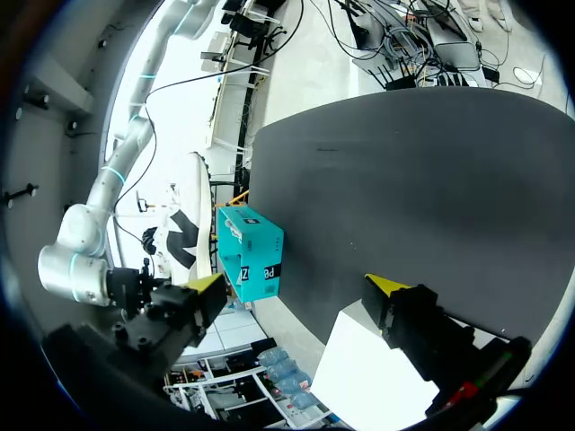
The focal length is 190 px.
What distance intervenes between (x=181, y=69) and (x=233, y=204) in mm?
2757

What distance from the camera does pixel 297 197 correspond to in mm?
596

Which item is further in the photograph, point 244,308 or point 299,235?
point 244,308

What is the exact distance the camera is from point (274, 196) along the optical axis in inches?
28.62

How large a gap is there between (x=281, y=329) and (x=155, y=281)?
252.9 centimetres

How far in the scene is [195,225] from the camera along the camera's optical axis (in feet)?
0.983

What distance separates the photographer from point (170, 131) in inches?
98.62

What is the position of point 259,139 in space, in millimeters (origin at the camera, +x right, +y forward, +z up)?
(-158, 863, 346)

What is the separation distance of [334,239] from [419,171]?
26.2 centimetres

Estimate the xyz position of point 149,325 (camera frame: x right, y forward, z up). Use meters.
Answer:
(-0.056, 0.048, -0.045)

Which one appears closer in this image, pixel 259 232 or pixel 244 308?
pixel 259 232

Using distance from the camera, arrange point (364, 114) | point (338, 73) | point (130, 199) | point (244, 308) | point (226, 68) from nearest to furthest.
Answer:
point (364, 114), point (338, 73), point (226, 68), point (130, 199), point (244, 308)

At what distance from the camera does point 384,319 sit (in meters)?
0.071

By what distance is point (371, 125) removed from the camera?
0.354 meters

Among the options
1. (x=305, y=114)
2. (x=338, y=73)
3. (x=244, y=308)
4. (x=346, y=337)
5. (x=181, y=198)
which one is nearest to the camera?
(x=346, y=337)

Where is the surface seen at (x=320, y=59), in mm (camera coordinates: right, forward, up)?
(304, 1536, 1626)

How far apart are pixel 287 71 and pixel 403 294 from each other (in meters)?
2.814

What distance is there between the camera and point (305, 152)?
556 millimetres

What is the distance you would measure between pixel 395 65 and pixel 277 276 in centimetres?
133.3

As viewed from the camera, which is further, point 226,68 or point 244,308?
point 244,308

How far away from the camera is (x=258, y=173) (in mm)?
860

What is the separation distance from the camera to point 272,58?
245.0 centimetres

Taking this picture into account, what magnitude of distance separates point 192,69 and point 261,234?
3.640 metres
